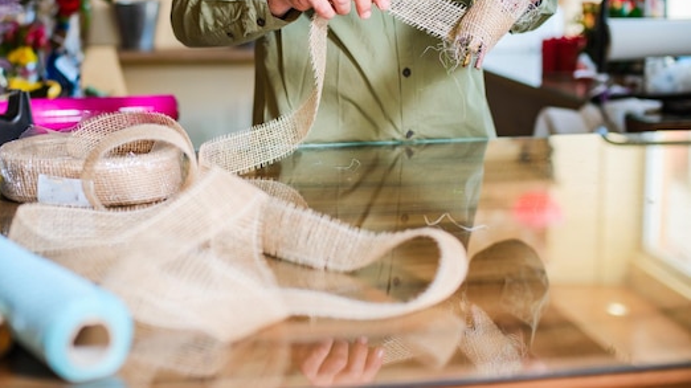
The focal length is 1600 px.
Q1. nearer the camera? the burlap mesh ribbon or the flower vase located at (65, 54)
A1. The burlap mesh ribbon.

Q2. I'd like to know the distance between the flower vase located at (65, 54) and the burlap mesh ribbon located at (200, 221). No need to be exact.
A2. 5 feet.

